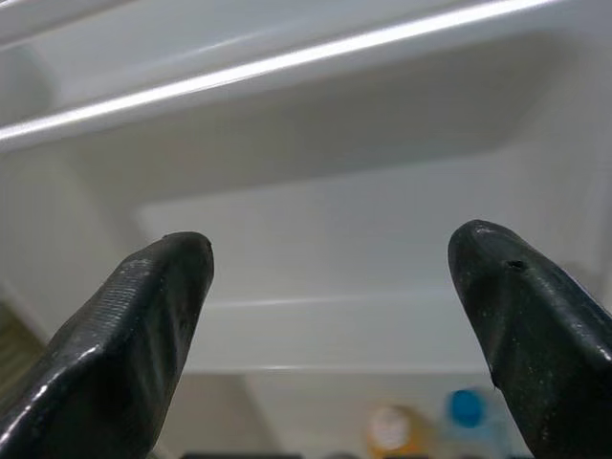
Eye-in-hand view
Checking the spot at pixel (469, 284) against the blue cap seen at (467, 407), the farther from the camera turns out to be the blue cap seen at (467, 407).
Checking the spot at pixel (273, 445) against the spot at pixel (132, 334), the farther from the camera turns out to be the spot at pixel (273, 445).
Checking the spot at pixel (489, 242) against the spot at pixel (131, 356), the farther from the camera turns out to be the spot at pixel (489, 242).
